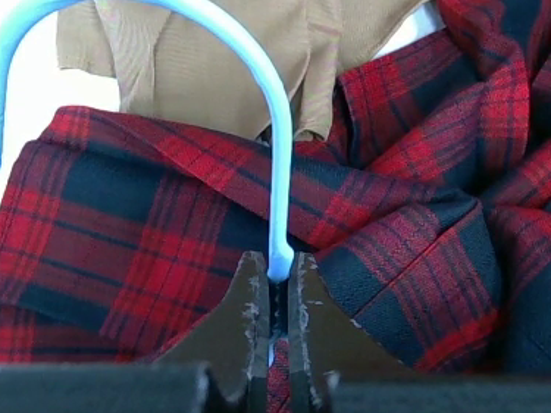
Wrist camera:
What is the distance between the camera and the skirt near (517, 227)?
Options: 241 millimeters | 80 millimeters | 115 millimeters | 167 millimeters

241 millimeters

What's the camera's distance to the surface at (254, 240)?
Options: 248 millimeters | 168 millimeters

248 millimeters

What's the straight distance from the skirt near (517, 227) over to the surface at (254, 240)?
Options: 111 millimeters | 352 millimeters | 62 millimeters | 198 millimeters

111 millimeters

